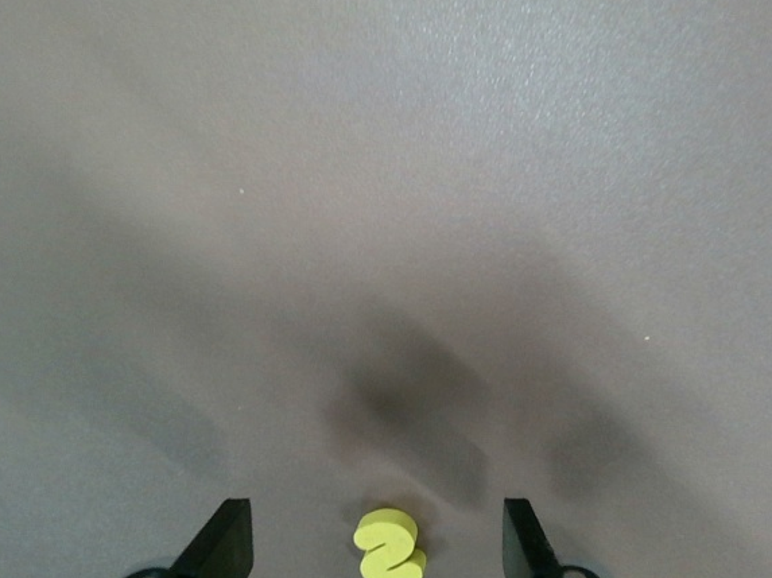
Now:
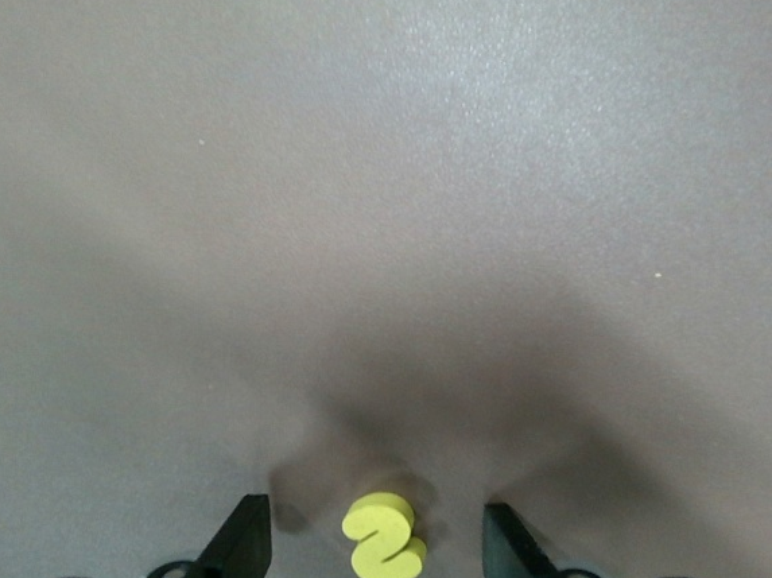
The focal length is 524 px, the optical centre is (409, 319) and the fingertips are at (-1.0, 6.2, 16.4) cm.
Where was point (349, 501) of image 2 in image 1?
[360, 514]
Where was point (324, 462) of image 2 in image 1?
[336, 470]
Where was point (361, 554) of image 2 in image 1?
[369, 562]
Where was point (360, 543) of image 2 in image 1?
[368, 553]
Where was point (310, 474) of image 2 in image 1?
[323, 483]
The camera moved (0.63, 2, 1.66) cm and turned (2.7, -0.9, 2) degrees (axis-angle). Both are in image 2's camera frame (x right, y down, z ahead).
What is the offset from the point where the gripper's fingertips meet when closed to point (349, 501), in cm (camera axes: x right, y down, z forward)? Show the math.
Same point in image 1: (360, 514)
Lens distortion: small
Corrected for the turn = (360, 514) rotated by (-2.7, 0.9, -2) degrees = (375, 544)
Disparity in y = 544 - 501 = 43 px
Pixels from centre = 544 - 319 = 225 px
Depth = (focal length · move down - pixels from centre · move ahead) / disparity = (524 · 2 - 225 · 1.66) / 43 = (1048 - 373.5) / 43 = 674.5 / 43 = 15.7 cm
Right of the camera = (x - centre x) · depth / focal length = (349 - 409) · 15.7 / 524 = -1.8 cm
Down from the camera = (y - centre y) · depth / focal length = (501 - 319) · 15.7 / 524 = 5.5 cm
Offset = (right, down, depth) - fingertips = (-1.8, 5.5, 15.7) - (-1.0, 6.2, 16.4) = (-0.8, -0.7, -0.7) cm
Between the fingers? yes
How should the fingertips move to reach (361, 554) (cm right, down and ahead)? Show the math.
Same point in image 1: (369, 562)
Lens distortion: small
Corrected for the turn = (369, 562) rotated by (-2.7, 0.9, -2) degrees = (386, 594)
Disparity in y = 594 - 554 = 40 px
Pixels from centre = 594 - 319 = 275 px
Depth = (focal length · move down - pixels from centre · move ahead) / disparity = (524 · 2 - 275 · 1.66) / 40 = (1048 - 456.5) / 40 = 591.5 / 40 = 14.8 cm
Right of the camera = (x - centre x) · depth / focal length = (361 - 409) · 14.8 / 524 = -1.4 cm
Down from the camera = (y - centre y) · depth / focal length = (554 - 319) · 14.8 / 524 = 6.6 cm
Offset = (right, down, depth) - fingertips = (-1.4, 6.6, 14.8) - (-1.0, 6.2, 16.4) = (-0.4, 0.4, -1.6) cm
Between the fingers? yes
